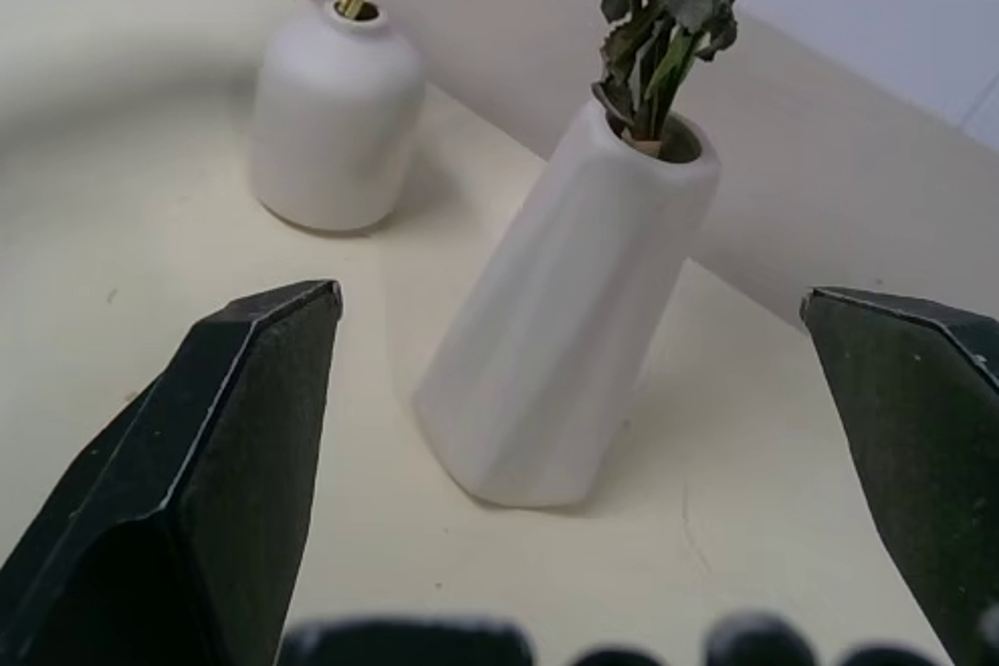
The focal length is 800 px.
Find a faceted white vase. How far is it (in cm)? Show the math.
Position in the image: (523, 398)
Opposite edges: (487, 265), (648, 340)
Size in the image = √((648 − 487)² + (340 − 265)²) = 178 px
Real size ≈ 6.0 cm
Depth = focal length × real size / size in the image = 800 × 6.0 / 178 = 27.0 cm
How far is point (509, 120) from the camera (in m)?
0.51
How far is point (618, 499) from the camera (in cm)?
31.7
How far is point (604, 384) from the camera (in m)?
0.27
